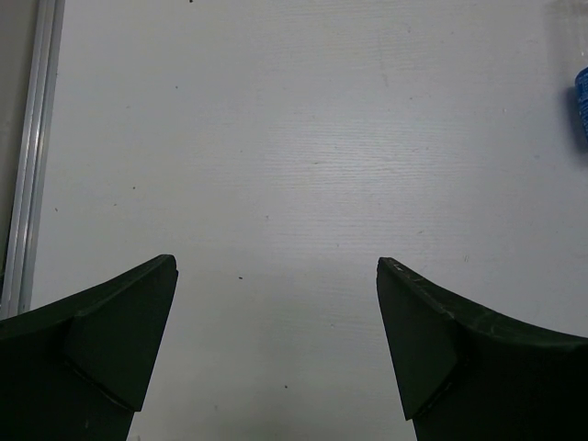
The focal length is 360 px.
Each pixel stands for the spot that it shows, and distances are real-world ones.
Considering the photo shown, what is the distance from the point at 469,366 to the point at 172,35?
440mm

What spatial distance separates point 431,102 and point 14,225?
0.495m

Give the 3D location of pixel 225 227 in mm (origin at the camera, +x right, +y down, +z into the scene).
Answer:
(-63, 3, 372)

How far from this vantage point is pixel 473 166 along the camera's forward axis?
35.2cm

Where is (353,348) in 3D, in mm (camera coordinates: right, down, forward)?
(64, 120, 346)

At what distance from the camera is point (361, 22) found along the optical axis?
379 mm

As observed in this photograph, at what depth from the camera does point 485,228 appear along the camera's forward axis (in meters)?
0.344

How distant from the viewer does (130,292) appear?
109 mm

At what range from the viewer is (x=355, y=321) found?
13.72 inches

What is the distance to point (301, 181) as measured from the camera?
368mm

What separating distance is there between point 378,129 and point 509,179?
0.442ft

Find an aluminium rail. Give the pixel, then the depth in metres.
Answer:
(32,156), 0.427 metres

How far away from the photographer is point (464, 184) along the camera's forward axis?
351mm

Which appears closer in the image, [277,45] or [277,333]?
[277,333]

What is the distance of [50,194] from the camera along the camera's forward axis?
39.9cm

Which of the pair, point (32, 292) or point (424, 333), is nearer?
point (424, 333)

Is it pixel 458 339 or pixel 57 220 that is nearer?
pixel 458 339

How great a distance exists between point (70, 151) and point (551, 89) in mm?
509
